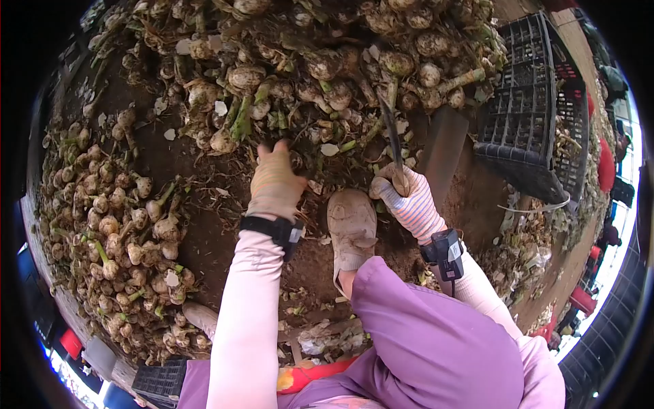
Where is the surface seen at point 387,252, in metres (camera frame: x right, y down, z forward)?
(0.123, 0.090, 0.468)

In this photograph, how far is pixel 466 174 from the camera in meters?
0.42

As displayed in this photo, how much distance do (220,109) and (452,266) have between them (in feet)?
1.41

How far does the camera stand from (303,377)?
34.4 cm

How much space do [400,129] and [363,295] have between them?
0.996 feet

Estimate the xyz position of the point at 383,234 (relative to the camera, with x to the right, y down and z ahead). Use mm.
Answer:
(109, 46, 452)

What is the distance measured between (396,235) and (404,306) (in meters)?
0.25

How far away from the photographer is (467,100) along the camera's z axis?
0.36 meters

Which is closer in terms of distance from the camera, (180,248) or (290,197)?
(290,197)

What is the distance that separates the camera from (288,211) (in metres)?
0.27

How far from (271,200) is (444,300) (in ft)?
0.81

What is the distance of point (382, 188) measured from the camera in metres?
0.28

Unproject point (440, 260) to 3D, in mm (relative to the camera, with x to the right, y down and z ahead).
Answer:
(136, 61, 240)

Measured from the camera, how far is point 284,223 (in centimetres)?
26.7

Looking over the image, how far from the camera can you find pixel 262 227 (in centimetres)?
25.3

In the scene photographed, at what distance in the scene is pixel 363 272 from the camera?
288 millimetres

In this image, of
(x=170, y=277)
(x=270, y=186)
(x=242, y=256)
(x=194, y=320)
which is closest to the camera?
(x=242, y=256)

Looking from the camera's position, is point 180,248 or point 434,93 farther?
point 180,248

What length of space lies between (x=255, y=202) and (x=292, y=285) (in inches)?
10.70

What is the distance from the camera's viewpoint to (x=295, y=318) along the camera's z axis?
0.52m

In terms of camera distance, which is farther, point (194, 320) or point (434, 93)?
point (194, 320)

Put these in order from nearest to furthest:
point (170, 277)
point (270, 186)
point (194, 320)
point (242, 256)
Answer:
point (242, 256) → point (270, 186) → point (170, 277) → point (194, 320)

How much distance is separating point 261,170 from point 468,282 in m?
0.35
